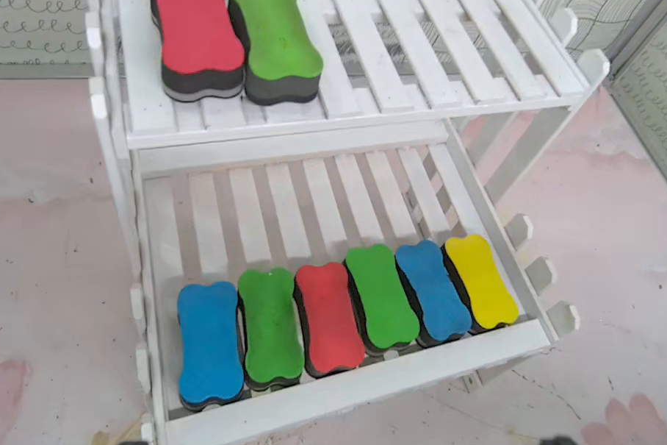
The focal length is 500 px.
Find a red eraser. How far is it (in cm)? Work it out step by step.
Location: (194, 23)
Opposite edges: (160, 39), (232, 27)
Size in pixels = √((232 - 160)² + (39 - 27)²) = 73 px
Physical size ≈ 3.4 cm
Depth = focal length · physical size / size in pixels = 500 · 3.4 / 73 = 23.3 cm
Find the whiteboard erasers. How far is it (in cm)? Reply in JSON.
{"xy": [381, 296], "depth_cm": 35.0}
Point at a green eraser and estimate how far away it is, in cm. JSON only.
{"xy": [277, 35], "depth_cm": 24.9}
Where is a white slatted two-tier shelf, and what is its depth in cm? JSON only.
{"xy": [333, 391], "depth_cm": 31.8}
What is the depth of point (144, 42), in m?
0.255
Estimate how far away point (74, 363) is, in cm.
42.4
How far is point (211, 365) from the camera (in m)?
0.303
